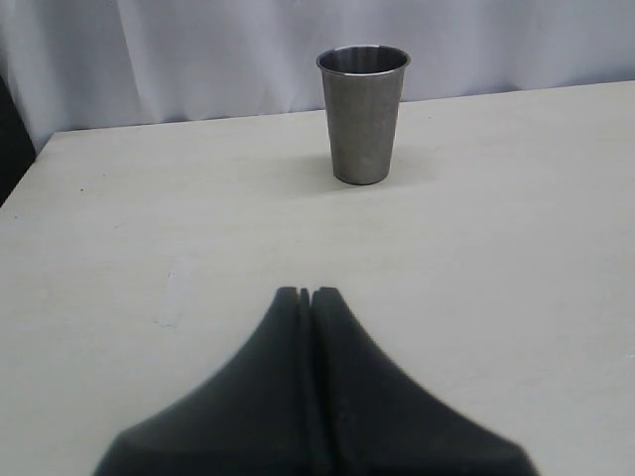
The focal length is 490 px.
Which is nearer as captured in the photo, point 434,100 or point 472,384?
point 472,384

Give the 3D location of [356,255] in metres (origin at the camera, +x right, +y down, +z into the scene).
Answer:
(0.035, 0.034, 0.414)

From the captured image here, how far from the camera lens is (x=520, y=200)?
46.7 cm

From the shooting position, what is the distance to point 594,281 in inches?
14.69

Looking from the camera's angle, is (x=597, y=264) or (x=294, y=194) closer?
(x=597, y=264)

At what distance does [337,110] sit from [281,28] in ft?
0.708

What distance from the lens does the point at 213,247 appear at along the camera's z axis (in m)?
0.436

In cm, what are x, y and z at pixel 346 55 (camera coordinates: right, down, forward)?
(3.2, -16.6, 50.4)

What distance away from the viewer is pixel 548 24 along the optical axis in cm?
66.6

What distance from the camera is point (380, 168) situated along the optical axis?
50.2 centimetres

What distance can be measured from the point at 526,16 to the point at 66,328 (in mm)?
649

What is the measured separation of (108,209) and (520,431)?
0.412 meters

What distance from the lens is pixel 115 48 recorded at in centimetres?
60.5

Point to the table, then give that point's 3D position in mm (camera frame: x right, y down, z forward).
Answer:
[497,249], at (152, 28, 410)

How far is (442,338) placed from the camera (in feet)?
1.102

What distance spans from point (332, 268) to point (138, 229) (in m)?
0.195

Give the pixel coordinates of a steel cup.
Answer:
(363, 114)

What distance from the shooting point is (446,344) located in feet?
1.088

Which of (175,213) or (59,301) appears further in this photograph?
(175,213)
